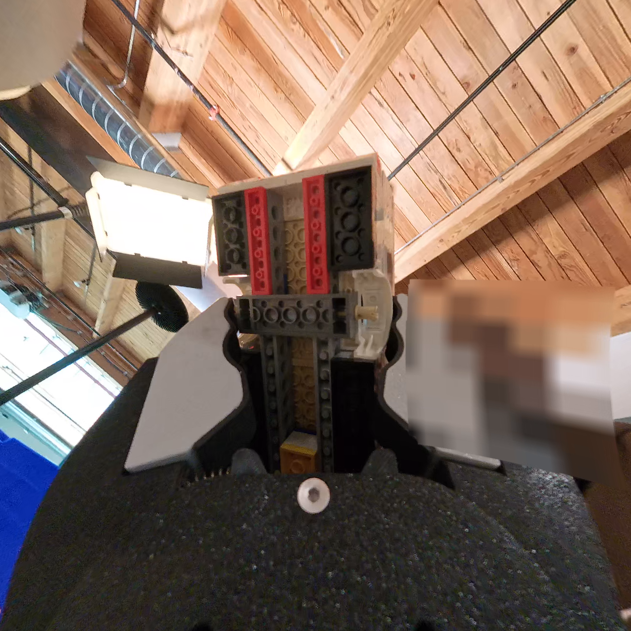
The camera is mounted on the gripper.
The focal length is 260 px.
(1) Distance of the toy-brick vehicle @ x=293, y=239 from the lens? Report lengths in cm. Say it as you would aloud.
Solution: eleven centimetres
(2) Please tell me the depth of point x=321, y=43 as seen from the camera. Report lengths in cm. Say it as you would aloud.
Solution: one hundred ninety-five centimetres
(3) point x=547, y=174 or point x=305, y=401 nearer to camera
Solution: point x=305, y=401
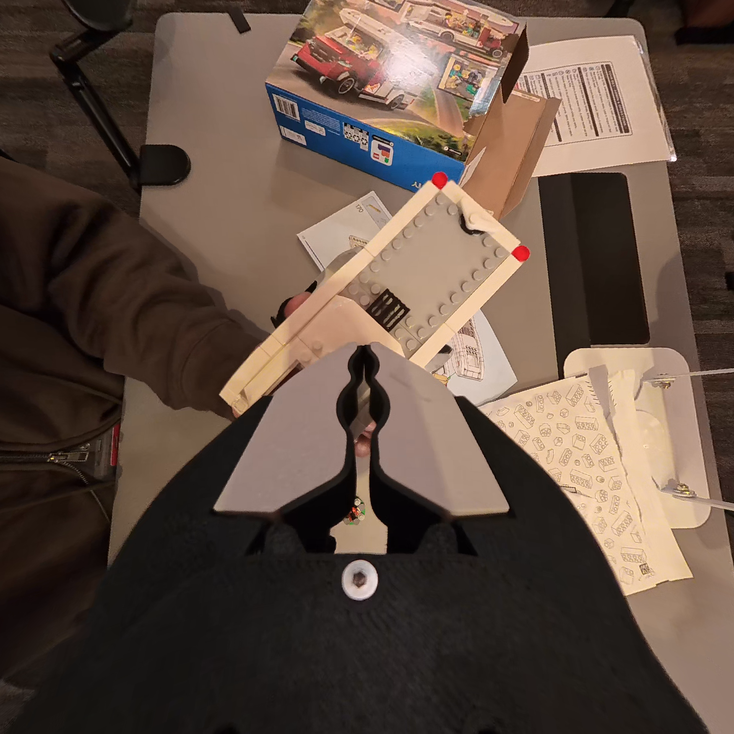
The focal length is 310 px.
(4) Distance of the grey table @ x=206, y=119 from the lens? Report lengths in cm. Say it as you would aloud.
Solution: forty-five centimetres
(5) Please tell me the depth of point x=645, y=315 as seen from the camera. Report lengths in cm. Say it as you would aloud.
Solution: forty-two centimetres
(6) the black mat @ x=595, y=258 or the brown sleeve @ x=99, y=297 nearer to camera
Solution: the brown sleeve
